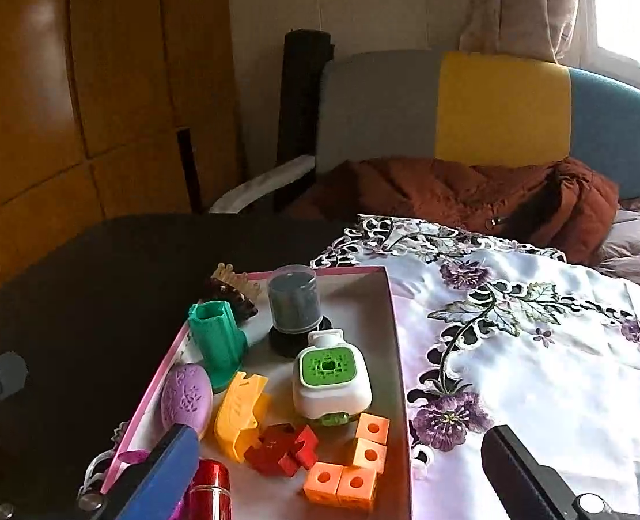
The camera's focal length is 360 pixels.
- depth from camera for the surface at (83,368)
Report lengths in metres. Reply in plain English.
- The distance between the lens and the surface at (83,368) is 0.303 m.
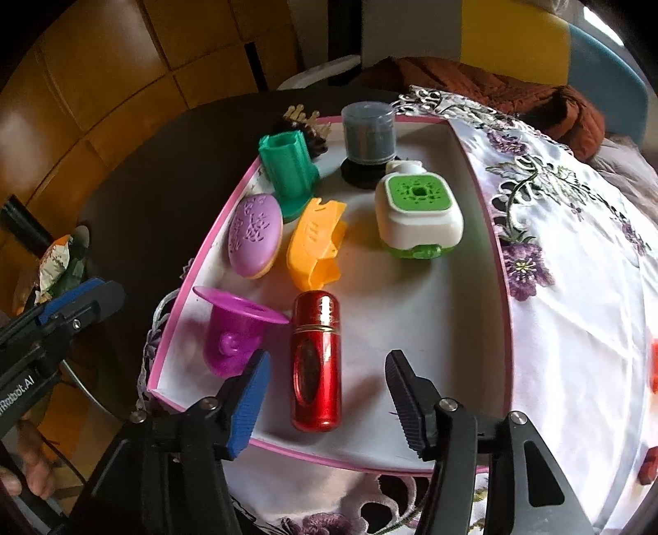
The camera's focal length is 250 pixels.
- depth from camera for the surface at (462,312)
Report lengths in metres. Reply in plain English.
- The distance between the lens and the surface at (462,312) is 0.134 m.
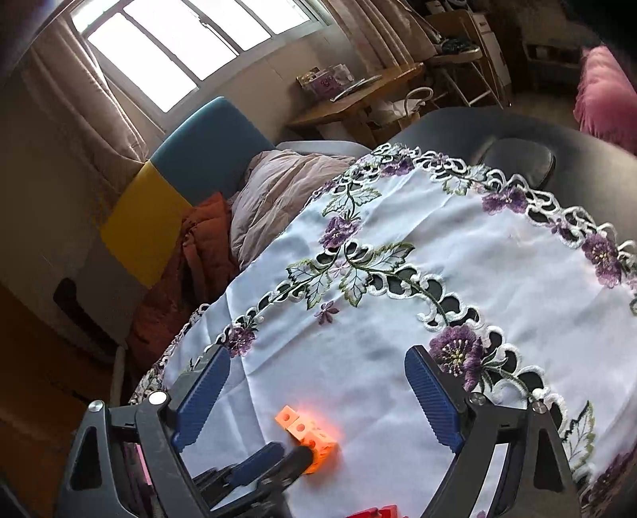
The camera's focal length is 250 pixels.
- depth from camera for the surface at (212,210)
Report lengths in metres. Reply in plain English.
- The distance between the lens and the surface at (212,210) is 0.634 m.
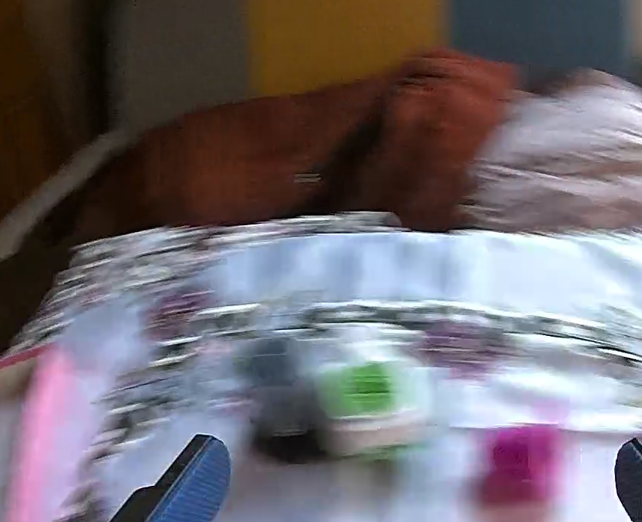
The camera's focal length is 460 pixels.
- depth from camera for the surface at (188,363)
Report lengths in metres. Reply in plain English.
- The distance between the lens and the surface at (188,363) is 0.321 m.
